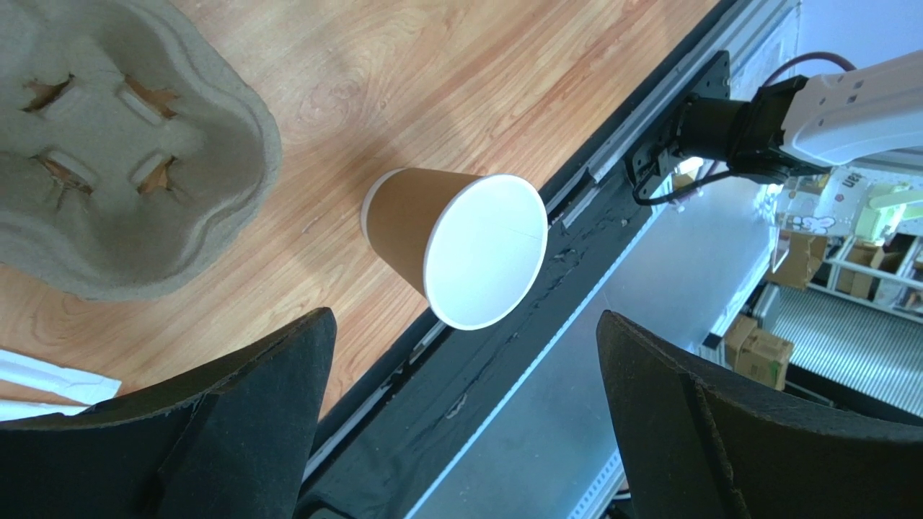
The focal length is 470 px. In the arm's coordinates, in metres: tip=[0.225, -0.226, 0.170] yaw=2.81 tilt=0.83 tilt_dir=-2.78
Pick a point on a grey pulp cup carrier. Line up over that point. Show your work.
Grey pulp cup carrier: at (119, 163)
Spot straight below the gripper: (283, 214)
Gap right in the image ≈ -0.070 m
Gap up in the image ≈ 0.038 m
Image right, in the arm's axes = (cos(yaw), sin(yaw)) = (cos(2.81), sin(2.81)) = (-0.946, 0.326)
Image up, in the arm's axes = (-sin(yaw), cos(yaw)) = (-0.326, -0.946)
Move = gap right × image right + gap up × image up = -0.070 × (-0.946, 0.326) + 0.038 × (-0.326, -0.946) = (0.054, -0.059) m
Target = tip + move = (0.225, -0.226) + (0.054, -0.059) = (0.279, -0.285) m
Length of the move = √(0.054² + (-0.059)²) = 0.080 m
Lined up already (within 0.02 m)? 0.080 ≥ 0.02, so no
